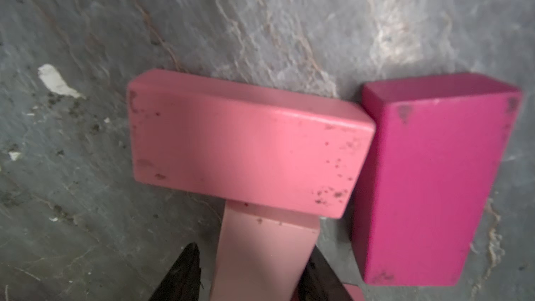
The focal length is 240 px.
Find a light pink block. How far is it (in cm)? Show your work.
Pixel: (259, 270)
Endpoints: (215, 263), (299, 279)
Size in pixels = sqrt((299 - 215)^2 + (279 - 263)^2) = 86 px
True size: about 2.7 cm
Depth = focal length * true size / size in pixels = 240 * 2.7 / 86 = 7.5 cm
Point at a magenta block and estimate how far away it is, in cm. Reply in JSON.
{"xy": [425, 177], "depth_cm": 6.0}
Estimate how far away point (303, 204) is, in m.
0.067
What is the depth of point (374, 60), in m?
0.064
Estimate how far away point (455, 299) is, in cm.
9.9
